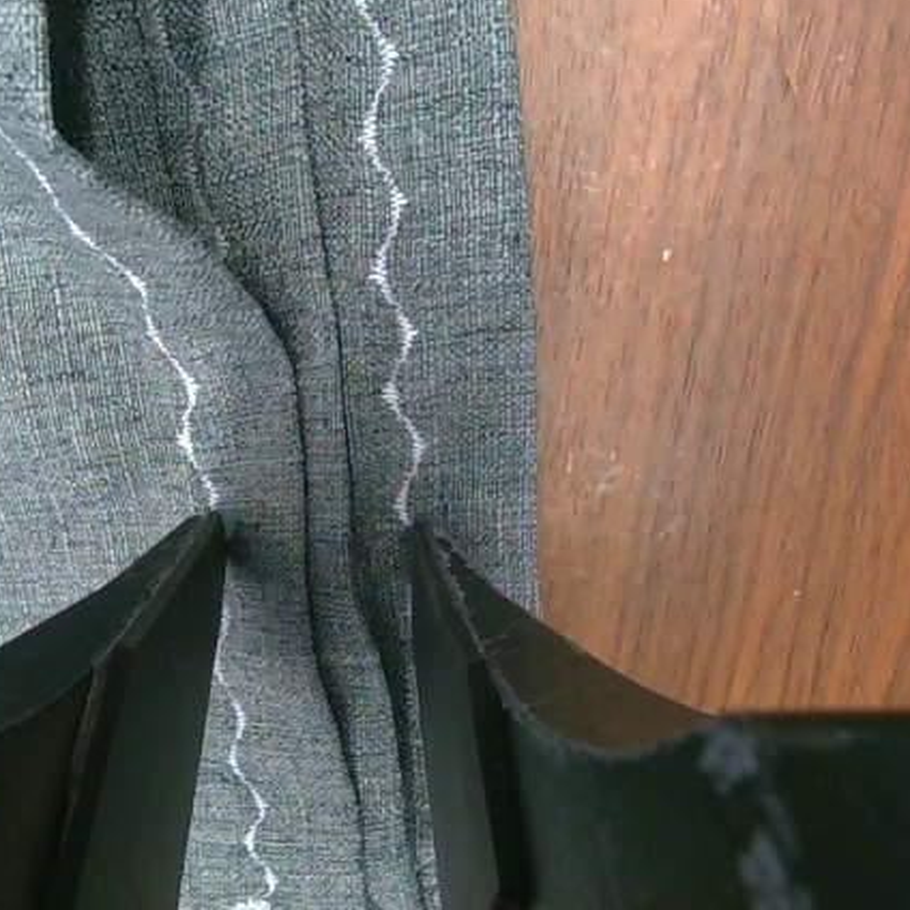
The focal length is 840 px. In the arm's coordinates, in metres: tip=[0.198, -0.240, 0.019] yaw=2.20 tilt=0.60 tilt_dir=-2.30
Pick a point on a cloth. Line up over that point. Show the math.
Cloth: pixel (93, 202)
Going straight down, the gripper lands at: (315, 539)
Offset right in the image: about -0.034 m
Offset up in the image: about 0.058 m
Image right, in the arm's axes = (cos(yaw), sin(yaw)) = (cos(2.20), sin(2.20)) = (-0.589, 0.808)
Image up, in the arm's axes = (-sin(yaw), cos(yaw)) = (-0.808, -0.589)
Move = offset right * image right + offset up * image up = -0.034 * (-0.589, 0.808) + 0.058 * (-0.808, -0.589) = (-0.027, -0.062) m
Target = tip + move = (0.198, -0.240) + (-0.027, -0.062) = (0.171, -0.302) m
Distance to move = sqrt((-0.027)^2 + (-0.062)^2) = 0.068 m
Lined up before the move (within 0.02 m)? 0.068 >= 0.02, so no
